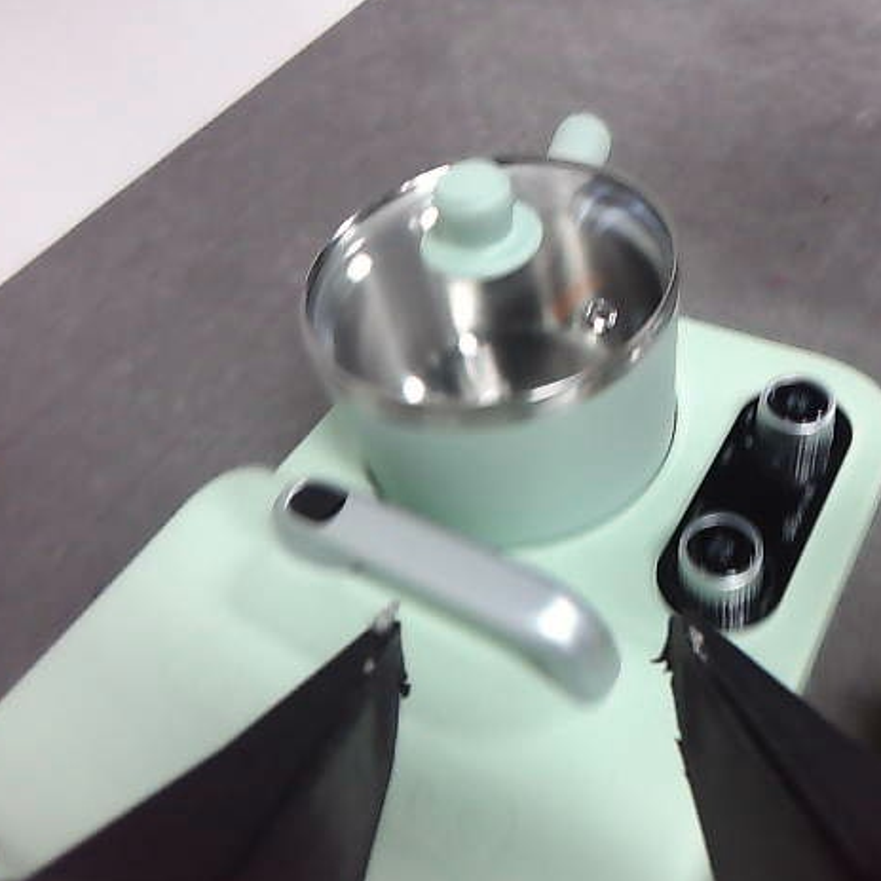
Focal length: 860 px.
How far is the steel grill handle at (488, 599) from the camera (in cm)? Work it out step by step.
Actual size ≈ 13.8 cm
Opposite edges: (282, 492), (617, 666)
Apparent size = √((617 - 282)² + (666 - 492)²) = 377 px
Depth = focal length × actual size / apparent size = 860 × 13.8 / 377 = 31.5 cm
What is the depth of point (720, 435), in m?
0.400
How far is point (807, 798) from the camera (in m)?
0.076
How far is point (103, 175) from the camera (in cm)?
70.3
